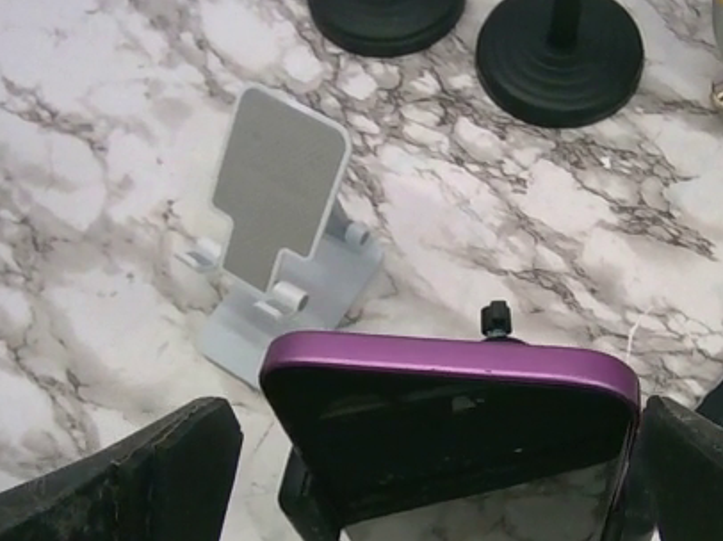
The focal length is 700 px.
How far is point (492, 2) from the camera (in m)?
0.492
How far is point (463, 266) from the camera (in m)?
0.421
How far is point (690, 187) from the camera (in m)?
0.438
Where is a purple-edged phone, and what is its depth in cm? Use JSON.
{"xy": [465, 461], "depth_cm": 15.2}
